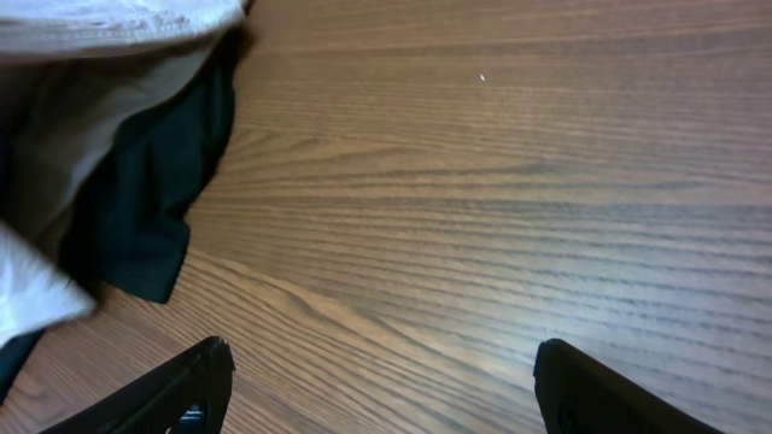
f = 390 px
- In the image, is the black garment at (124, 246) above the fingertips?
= yes
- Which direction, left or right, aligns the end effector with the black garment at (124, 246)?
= left
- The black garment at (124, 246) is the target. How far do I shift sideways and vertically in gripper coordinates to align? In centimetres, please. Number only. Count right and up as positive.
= [-23.1, -9.8]
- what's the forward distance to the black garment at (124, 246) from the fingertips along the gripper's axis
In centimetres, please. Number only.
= 23.0
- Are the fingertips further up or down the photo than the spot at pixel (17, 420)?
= up
